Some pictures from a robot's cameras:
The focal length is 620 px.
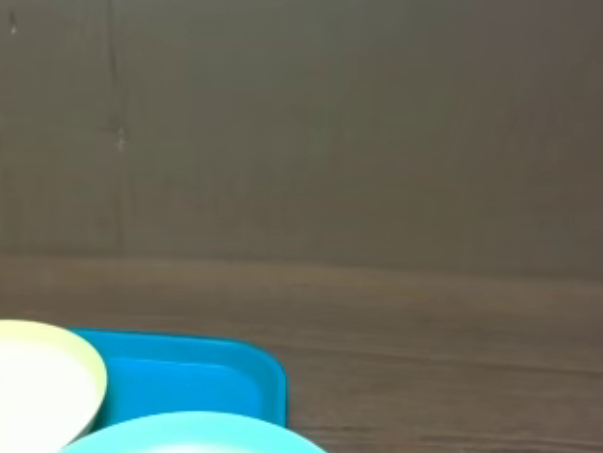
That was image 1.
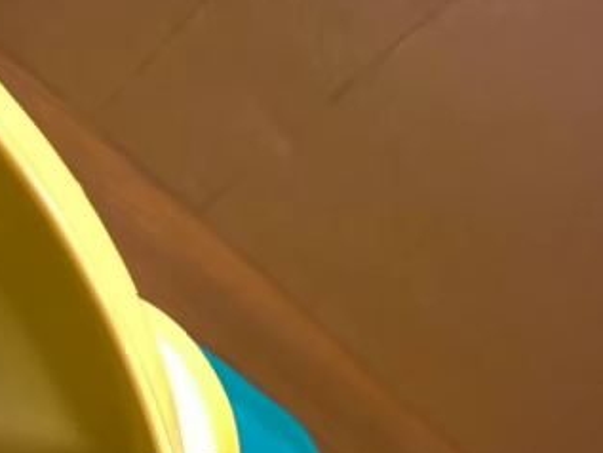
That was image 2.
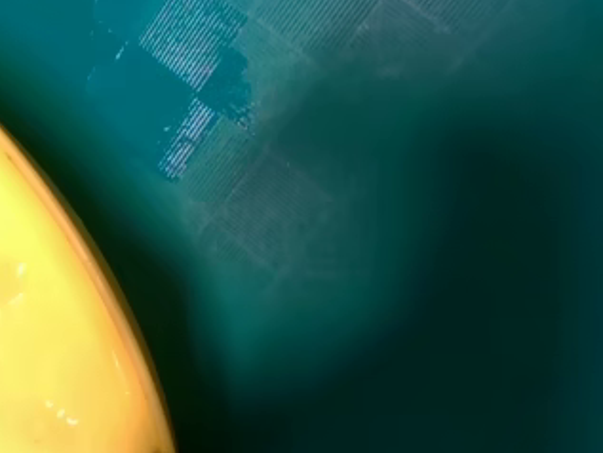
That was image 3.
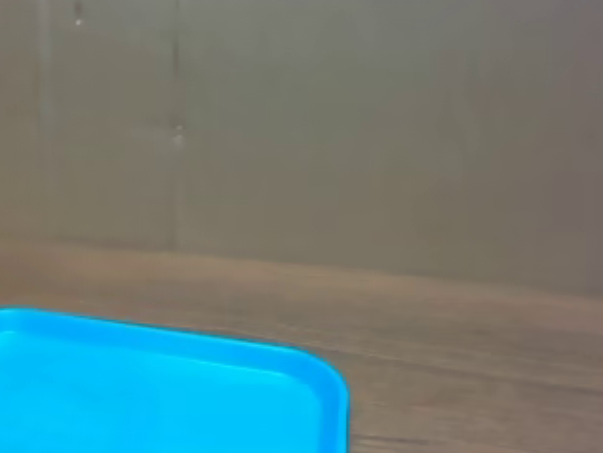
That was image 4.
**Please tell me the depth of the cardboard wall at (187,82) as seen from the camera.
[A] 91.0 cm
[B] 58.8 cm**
B

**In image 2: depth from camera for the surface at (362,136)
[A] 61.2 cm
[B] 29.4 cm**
A

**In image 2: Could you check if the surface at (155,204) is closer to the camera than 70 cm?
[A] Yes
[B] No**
A

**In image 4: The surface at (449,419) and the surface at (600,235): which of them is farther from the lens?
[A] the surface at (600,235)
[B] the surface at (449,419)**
A

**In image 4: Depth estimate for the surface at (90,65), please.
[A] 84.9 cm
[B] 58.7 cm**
B

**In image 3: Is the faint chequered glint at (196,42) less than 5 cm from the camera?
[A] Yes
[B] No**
B

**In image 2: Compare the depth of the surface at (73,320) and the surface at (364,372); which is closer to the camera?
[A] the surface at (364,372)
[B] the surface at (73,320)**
B

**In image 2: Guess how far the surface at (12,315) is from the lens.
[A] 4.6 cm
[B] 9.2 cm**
B

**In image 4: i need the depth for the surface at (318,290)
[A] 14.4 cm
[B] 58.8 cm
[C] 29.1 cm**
B

